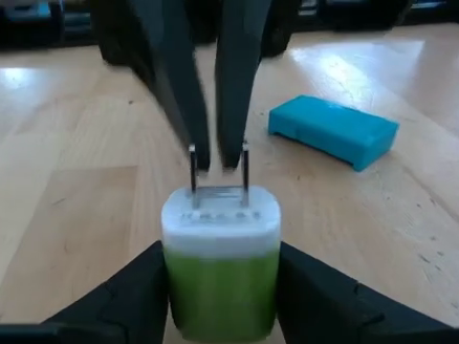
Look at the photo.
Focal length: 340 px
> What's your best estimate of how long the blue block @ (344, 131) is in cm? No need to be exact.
7
